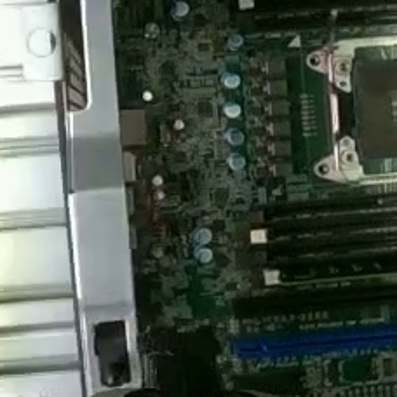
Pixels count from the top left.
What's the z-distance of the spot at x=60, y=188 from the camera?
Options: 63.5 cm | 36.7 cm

36.7 cm

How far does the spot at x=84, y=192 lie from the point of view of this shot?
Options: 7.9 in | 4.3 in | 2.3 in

7.9 in

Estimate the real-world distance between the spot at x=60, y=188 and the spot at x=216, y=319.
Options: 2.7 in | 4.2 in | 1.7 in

4.2 in

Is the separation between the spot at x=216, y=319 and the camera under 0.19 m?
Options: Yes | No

No

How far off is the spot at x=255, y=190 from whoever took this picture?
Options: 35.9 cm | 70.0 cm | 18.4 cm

35.9 cm

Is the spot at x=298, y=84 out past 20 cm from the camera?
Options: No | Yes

Yes

